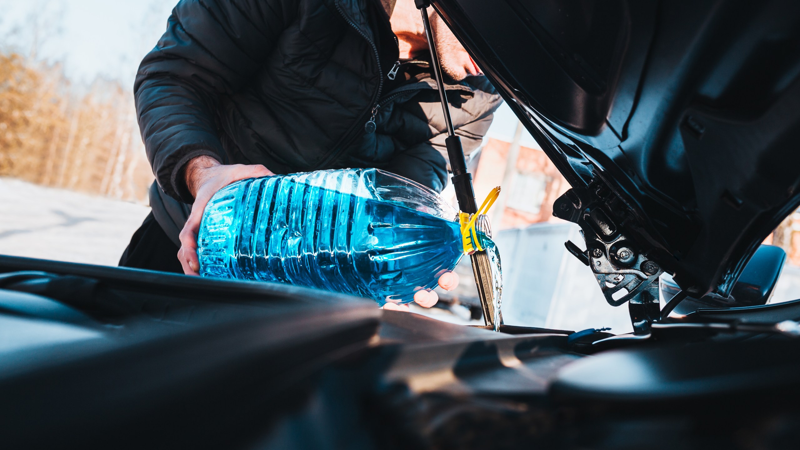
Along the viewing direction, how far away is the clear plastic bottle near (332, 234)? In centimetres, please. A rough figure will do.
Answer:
Approximately 59 centimeters.
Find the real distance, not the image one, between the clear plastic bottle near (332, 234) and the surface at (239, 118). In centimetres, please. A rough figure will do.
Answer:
Roughly 32 centimeters in a straight line.
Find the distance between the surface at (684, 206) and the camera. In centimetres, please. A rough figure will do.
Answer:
Looks like 43 centimeters.
